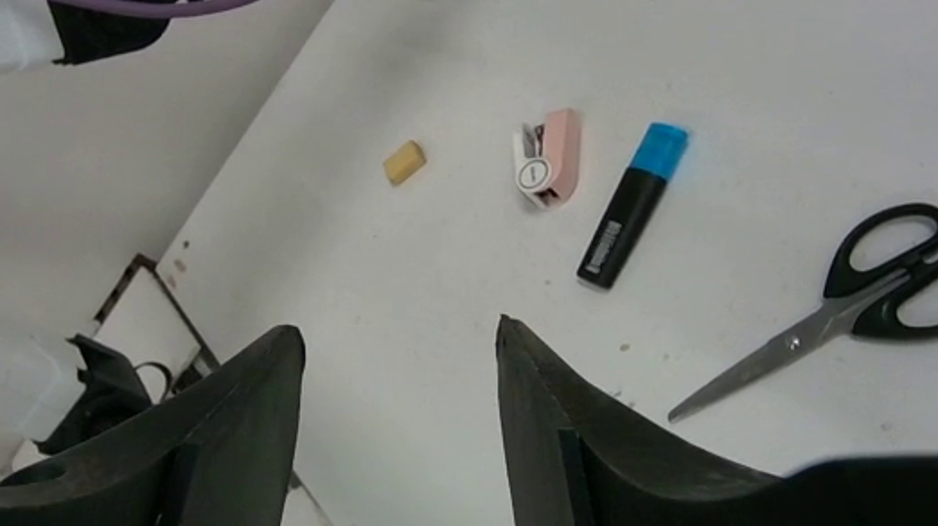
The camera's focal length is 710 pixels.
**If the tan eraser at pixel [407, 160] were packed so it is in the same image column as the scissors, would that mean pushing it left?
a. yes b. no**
b.

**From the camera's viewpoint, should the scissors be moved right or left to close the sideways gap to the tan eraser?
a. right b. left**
b.

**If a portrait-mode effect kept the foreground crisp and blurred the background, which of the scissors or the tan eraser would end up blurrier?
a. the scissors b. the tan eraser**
b.

